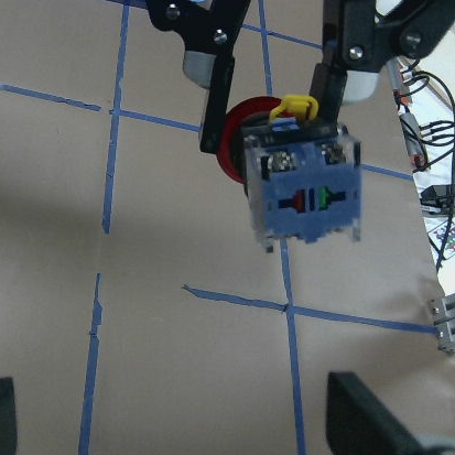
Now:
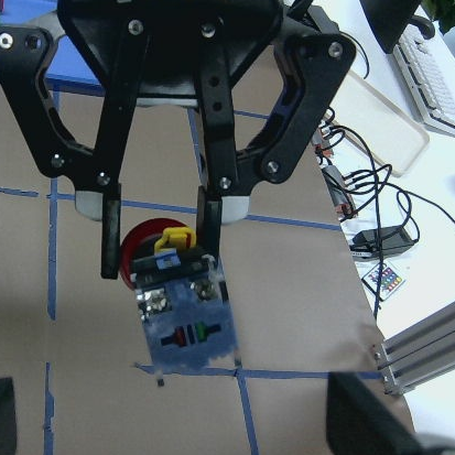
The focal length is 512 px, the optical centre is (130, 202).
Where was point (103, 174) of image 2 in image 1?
moved
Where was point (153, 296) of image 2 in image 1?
[275, 156]
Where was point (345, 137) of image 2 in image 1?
[427, 85]
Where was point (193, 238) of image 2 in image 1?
[314, 109]
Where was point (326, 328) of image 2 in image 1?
[385, 277]
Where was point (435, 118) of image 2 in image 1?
out of view
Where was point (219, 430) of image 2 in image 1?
[263, 360]
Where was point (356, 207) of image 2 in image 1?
[429, 160]
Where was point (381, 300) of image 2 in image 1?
[444, 258]
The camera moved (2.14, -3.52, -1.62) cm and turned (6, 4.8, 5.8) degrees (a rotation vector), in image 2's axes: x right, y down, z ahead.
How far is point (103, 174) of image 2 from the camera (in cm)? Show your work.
Same point in image 1: it moved, so can't triangulate
Depth ≈ 20.5 cm
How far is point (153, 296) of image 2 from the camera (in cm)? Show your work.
Same point in image 1: (275, 156)
Lens distortion: small
Without the rotation = (275, 156) rotated by (-6, -4.8, -5.8) degrees = (227, 198)
Parallax in y = 198 − 296 = -98 px
Pixels from centre = 198 − 202 = -4 px
Depth = (focal length × move down − pixels from centre × move ahead) / parallax = (512 × (-3.52) − (-4) × (-1.62)) / (-98) = (-1802.24 − 6.48) / (-98) = -1808.72 / (-98) = 18.5 cm
